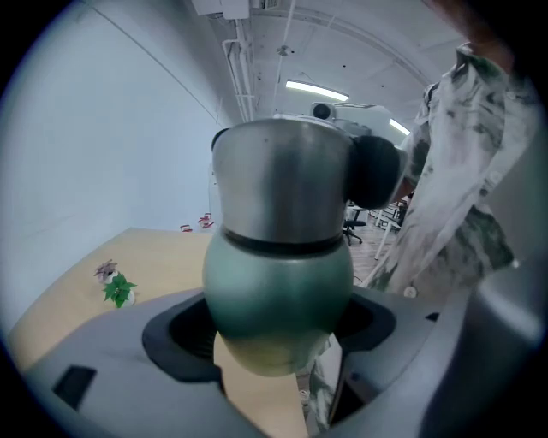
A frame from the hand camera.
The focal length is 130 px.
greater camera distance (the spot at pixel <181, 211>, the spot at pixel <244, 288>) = spot at pixel <181, 211>
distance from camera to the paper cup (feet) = not visible
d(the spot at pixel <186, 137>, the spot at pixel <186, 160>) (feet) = 1.0
